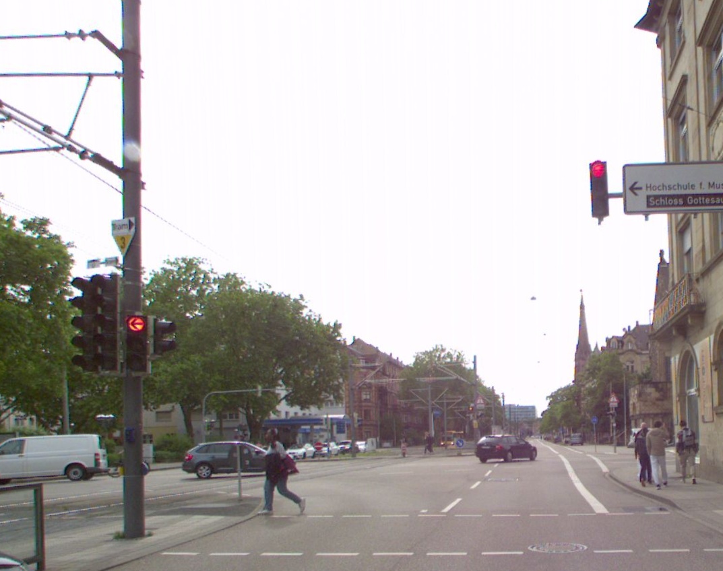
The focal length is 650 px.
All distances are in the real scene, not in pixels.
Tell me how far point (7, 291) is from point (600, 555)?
4433 centimetres

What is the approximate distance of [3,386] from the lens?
8083cm

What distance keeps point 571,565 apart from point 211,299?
242ft

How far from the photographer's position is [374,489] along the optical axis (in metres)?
18.3

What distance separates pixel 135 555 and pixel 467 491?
32.5 ft

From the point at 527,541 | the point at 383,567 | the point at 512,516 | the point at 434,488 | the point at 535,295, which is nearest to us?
the point at 383,567

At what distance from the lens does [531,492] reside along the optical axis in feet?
52.8

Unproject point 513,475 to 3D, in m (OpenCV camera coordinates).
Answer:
(5.54, 6.81, 22.95)

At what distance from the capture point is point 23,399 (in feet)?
268

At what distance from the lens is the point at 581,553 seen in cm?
702

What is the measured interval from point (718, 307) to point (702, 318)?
1499mm

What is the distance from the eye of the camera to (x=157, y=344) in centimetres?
1062

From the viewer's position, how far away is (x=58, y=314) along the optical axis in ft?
145

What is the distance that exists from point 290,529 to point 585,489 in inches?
385

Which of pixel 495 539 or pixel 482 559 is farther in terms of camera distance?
pixel 495 539

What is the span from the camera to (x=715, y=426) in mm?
14875

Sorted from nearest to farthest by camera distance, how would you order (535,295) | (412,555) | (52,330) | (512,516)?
(412,555)
(512,516)
(535,295)
(52,330)

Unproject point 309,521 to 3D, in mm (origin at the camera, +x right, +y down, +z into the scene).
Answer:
(-898, 4006, 11314)

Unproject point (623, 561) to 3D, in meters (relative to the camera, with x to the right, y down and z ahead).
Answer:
(2.88, 2.99, 6.51)

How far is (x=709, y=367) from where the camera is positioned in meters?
15.5

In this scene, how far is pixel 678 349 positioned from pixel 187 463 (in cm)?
1873

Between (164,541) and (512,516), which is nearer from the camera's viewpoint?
(164,541)

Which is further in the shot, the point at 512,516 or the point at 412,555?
the point at 512,516
